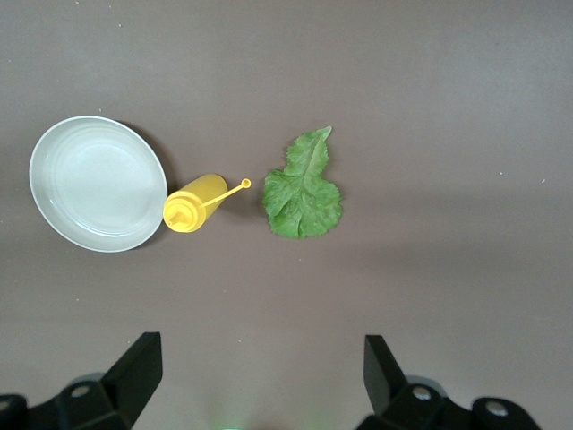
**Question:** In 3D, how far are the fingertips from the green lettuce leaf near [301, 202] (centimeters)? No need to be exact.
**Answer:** Distance is 35 cm.

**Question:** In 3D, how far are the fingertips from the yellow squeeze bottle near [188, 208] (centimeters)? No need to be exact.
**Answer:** Distance is 23 cm.

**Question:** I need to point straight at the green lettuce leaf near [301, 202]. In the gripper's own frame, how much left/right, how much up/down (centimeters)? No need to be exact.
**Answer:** It's 3 cm right and 4 cm up in the gripper's frame.

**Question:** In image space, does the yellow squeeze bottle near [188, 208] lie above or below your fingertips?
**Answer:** The yellow squeeze bottle near [188, 208] appears above the fingertips in the photo.

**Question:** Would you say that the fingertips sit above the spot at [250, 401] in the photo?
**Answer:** Yes.

